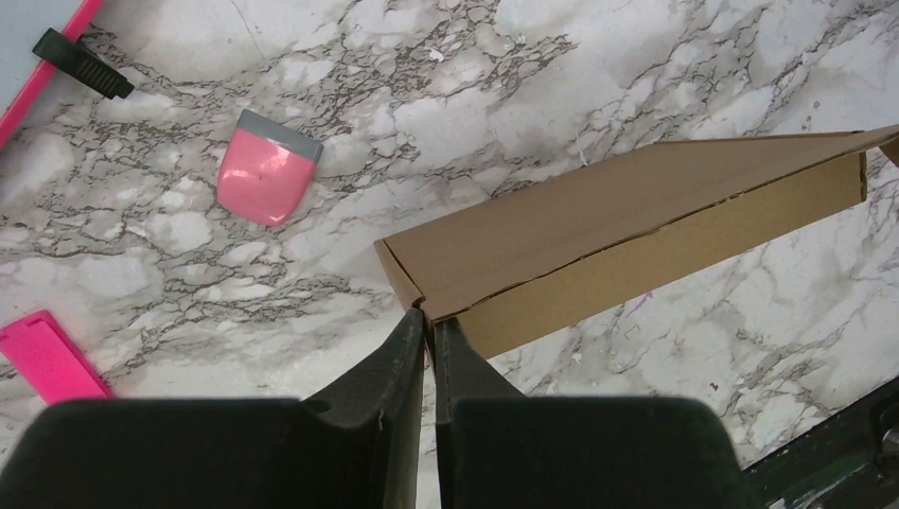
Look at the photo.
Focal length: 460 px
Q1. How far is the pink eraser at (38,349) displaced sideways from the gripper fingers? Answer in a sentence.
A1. Measured left/right from the fingertips, the pink eraser at (38,349) sits 0.207 metres to the left.

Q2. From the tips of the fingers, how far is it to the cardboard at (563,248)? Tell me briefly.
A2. The cardboard lies roughly 0.057 metres from the fingertips.

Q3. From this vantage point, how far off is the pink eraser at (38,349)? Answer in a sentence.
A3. In camera coordinates, the pink eraser at (38,349) has a depth of 0.235 metres.

